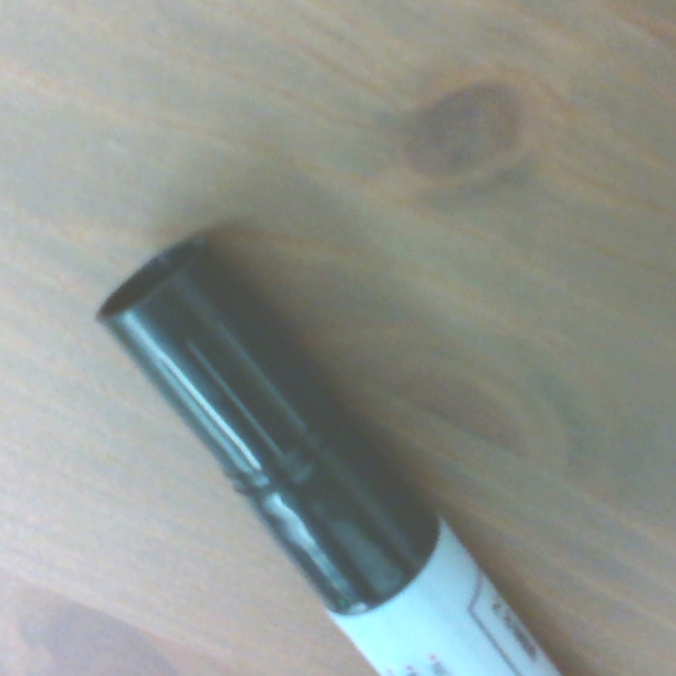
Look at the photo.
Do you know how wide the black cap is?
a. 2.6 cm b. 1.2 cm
b
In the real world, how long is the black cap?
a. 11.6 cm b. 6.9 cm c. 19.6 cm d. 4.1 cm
d
